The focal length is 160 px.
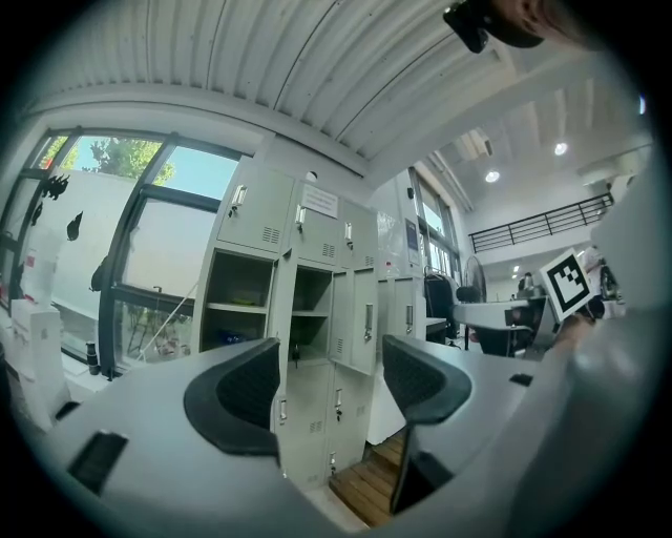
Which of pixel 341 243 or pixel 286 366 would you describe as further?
pixel 341 243

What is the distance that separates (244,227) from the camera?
1.939 feet

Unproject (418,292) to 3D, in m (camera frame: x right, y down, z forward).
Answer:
(1.170, 0.382, 2.038)

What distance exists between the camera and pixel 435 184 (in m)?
4.183

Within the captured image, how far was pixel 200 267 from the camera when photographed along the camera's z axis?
3.268 ft

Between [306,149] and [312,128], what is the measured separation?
255 millimetres

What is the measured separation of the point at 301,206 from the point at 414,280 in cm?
68.3

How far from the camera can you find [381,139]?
1.431m

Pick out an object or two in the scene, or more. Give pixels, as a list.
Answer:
- open lockers [305, 315]

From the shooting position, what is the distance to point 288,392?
0.558m

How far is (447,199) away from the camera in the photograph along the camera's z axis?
469.2cm

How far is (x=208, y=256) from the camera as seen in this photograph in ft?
1.640

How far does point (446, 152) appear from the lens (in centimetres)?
337.3

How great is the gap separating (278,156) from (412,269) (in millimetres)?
2042

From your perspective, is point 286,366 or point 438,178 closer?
point 286,366

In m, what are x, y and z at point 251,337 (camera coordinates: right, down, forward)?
(-0.487, 0.429, 0.828)

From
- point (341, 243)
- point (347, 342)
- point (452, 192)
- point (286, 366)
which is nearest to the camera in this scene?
point (286, 366)

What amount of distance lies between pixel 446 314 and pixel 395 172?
1.976 metres
